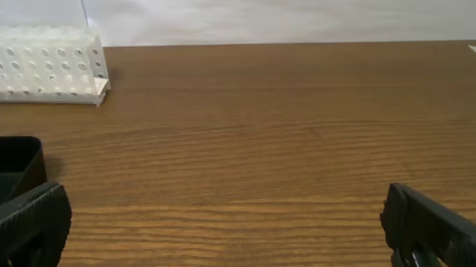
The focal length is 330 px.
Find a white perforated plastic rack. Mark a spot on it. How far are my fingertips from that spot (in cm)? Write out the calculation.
Where the fingertips would meet: at (228, 200), depth ≈ 9.8 cm
White perforated plastic rack: at (38, 65), depth ≈ 42.4 cm
Ahead = object depth − fingertip depth = 42.4 − 9.8 = 32.6 cm
Right of the fingertips ≈ -24.8 cm
Down from the fingertips ≈ -8.0 cm
Distance = √(ahead² + right² + down²) = √(32.6² + (-24.8)² + (-8.0)²) = 41.7 cm
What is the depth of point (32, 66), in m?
0.424
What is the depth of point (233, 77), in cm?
51.5
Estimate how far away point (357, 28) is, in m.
0.621
